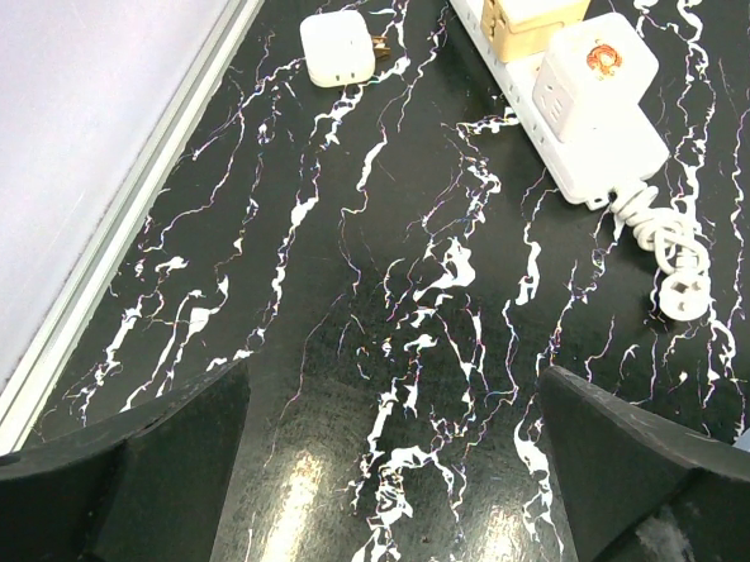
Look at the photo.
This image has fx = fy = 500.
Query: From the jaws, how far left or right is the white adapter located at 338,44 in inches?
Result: 2 in left
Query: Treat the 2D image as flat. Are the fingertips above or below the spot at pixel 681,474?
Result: above
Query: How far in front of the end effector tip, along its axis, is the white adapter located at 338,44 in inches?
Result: 14 in
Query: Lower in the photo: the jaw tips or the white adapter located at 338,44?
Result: the jaw tips
